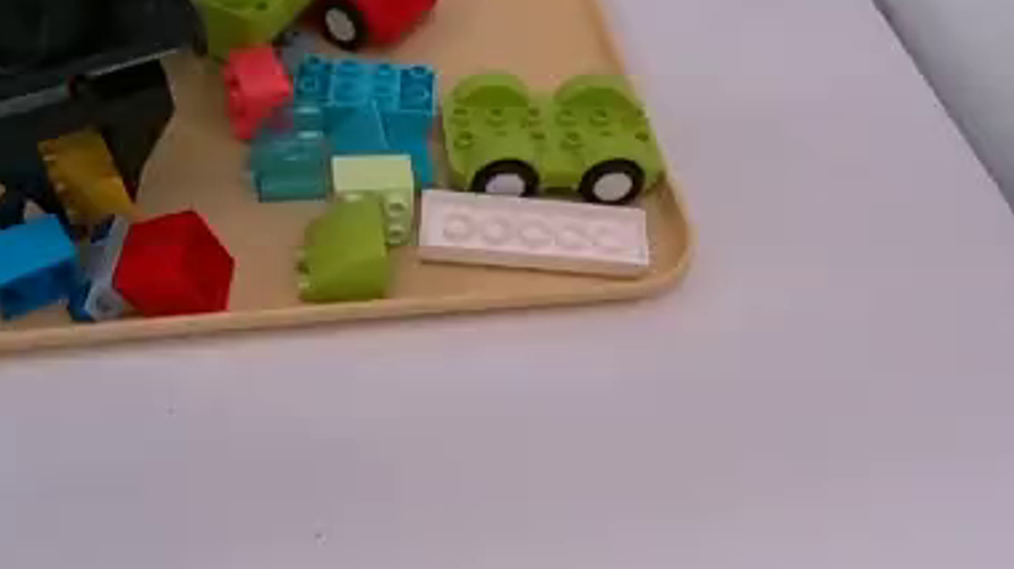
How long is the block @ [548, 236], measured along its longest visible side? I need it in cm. 9.4 cm
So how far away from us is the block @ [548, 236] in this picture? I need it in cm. 43.8 cm
